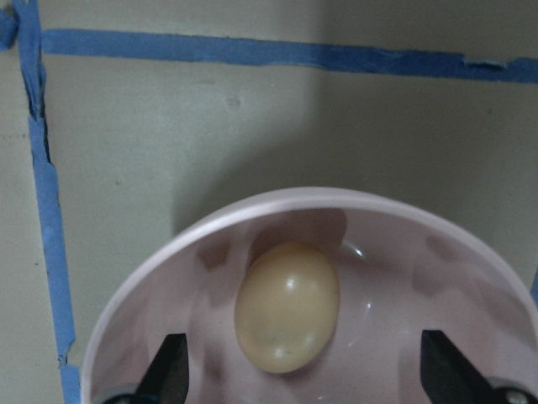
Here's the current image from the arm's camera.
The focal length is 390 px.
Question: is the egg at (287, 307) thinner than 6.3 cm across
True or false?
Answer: true

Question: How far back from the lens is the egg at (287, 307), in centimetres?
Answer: 15.8

